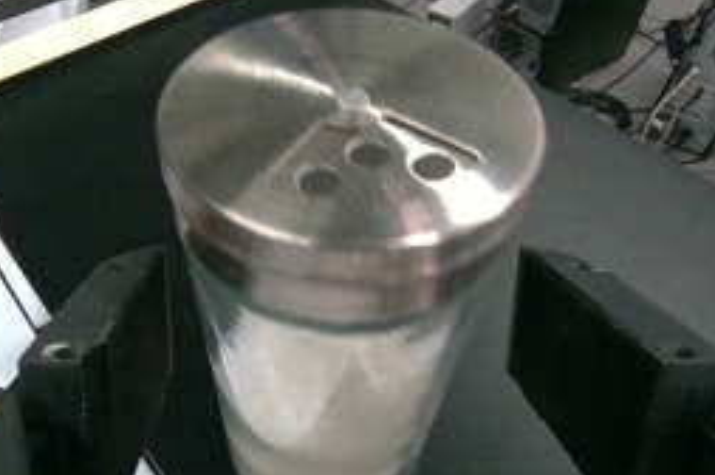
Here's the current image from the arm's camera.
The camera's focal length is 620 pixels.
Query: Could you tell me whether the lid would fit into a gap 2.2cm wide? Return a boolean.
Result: false
